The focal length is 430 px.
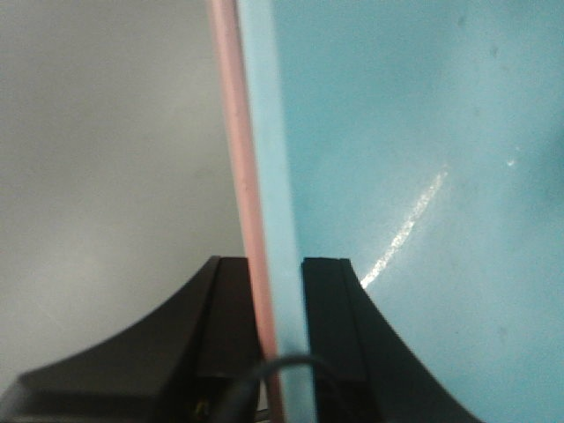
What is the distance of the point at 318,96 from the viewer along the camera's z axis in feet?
0.614

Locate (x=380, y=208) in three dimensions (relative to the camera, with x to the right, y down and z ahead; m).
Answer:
(0.048, 0.007, 0.192)

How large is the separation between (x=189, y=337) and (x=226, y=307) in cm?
1.7

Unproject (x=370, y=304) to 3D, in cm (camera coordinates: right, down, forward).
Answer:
(2.1, 2.4, 9.2)

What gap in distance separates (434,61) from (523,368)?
0.145 m

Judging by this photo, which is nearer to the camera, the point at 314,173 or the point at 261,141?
the point at 261,141

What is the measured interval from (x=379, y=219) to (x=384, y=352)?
119 mm

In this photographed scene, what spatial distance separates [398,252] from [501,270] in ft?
0.168

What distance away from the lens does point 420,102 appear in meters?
0.193

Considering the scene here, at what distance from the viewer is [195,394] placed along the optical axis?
76 millimetres

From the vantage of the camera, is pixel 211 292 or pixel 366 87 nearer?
pixel 211 292

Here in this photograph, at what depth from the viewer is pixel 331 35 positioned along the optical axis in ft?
0.600

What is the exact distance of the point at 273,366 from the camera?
3.29 inches

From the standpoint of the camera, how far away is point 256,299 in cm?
9.0

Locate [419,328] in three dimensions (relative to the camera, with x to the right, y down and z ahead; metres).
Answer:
(0.066, 0.060, 0.194)

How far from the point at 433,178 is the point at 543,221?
0.195 ft

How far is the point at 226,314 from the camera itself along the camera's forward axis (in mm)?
89

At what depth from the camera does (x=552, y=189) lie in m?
0.208

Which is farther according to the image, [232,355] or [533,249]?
[533,249]

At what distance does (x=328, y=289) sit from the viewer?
9.4 cm
